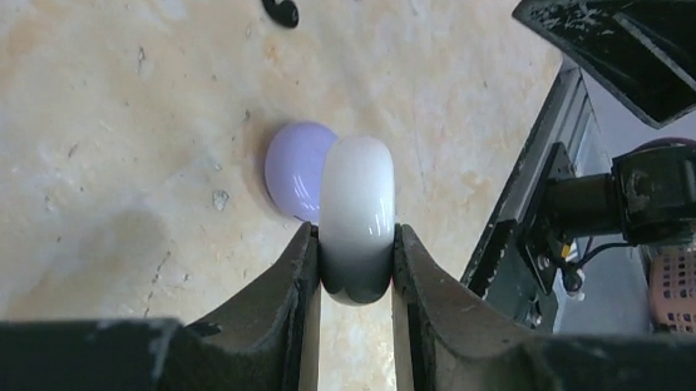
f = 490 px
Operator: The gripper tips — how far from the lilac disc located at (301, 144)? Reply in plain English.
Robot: The Euclidean distance from the gripper fingertips to the lilac disc located at (301, 144) is 9.1 centimeters.
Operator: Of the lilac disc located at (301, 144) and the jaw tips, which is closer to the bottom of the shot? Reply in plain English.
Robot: The jaw tips are nearer the bottom of the shot than the lilac disc located at (301, 144).
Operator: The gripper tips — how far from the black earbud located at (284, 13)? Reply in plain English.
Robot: The Euclidean distance from the gripper fingertips to the black earbud located at (284, 13) is 14.9 centimeters.
